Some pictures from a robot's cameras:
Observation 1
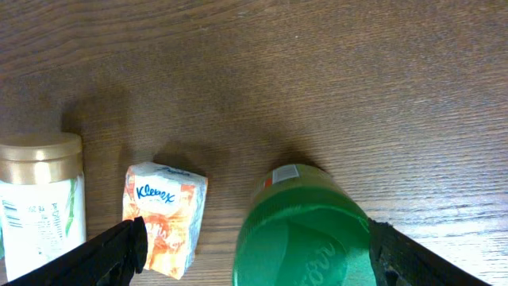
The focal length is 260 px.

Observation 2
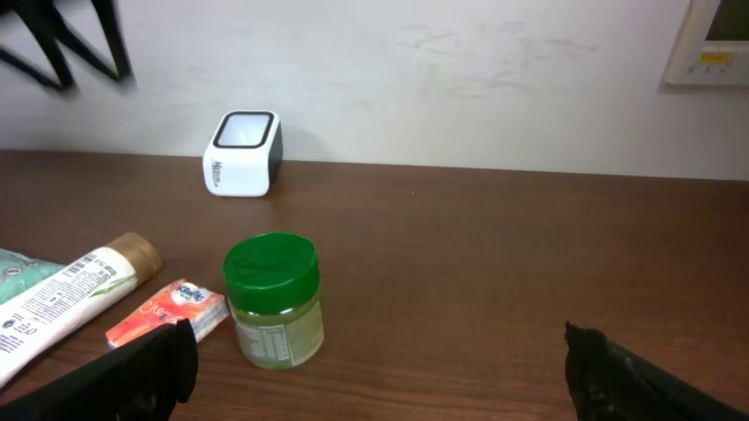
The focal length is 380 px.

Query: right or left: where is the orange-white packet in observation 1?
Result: Left
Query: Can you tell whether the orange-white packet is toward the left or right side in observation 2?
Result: Left
